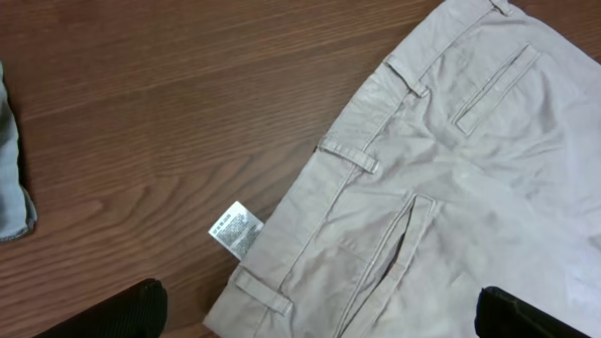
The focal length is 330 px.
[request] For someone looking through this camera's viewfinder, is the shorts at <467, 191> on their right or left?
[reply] Right
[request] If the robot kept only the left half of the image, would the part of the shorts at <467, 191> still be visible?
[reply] No
